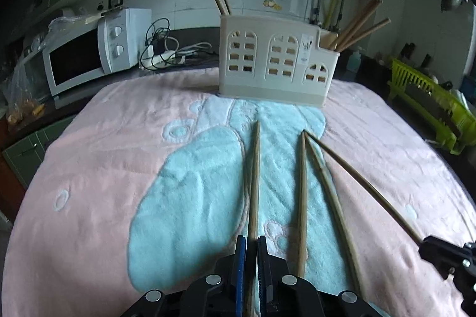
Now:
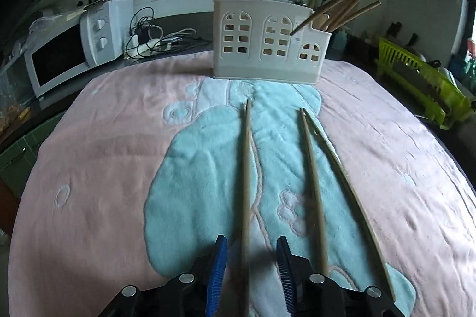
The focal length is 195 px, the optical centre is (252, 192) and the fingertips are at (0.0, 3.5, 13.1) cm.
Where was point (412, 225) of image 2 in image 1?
[408, 262]
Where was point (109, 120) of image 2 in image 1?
[113, 131]
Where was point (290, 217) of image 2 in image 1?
[271, 249]
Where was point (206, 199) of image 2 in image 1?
[188, 223]
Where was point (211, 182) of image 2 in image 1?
[195, 206]
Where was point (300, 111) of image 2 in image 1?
[301, 135]
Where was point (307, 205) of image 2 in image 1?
[291, 237]
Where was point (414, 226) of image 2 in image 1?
[410, 263]
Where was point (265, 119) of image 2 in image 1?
[262, 144]
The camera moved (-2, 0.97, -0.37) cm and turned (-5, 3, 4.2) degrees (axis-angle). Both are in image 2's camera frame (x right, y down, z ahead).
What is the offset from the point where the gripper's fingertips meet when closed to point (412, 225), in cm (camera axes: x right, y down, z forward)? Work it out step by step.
Match in image 1: (408, 262)
Lens distortion: too large to triangulate
Estimated depth ≈ 15.1 cm
Right of the camera ≈ 16.8 cm
Down from the camera ≈ 3.4 cm
From the fingertips = (right, down, depth) - fingertips = (16.8, 3.4, 15.1) - (0.0, 3.5, 13.1) = (16.8, -0.1, 2.0) cm
Between the fingers? no
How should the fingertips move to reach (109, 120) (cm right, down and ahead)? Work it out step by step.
Match in image 1: (113, 131)
Lens distortion: large, but it mostly cancels out here
With the camera's turn undone = (113, 131) rotated by (5, -3, -4.2) degrees = (87, 120)
Shift in x = 87 - 109 = -22 px
Pixels from centre = 87 - 252 = -165 px
Depth = (focal length · move right - pixels from centre · move ahead) / shift = (195 · (-2) - (-165) · (-0.37)) / (-22) = (-390 - 61.05) / (-22) = -451.05 / (-22) = 20.5 cm
Right of the camera ≈ -20.0 cm
Down from the camera ≈ -10.1 cm
From the fingertips = (right, down, depth) - fingertips = (-20.0, -10.1, 20.5) - (0.0, 3.5, 13.1) = (-20.0, -13.6, 7.4) cm
Between the fingers? no
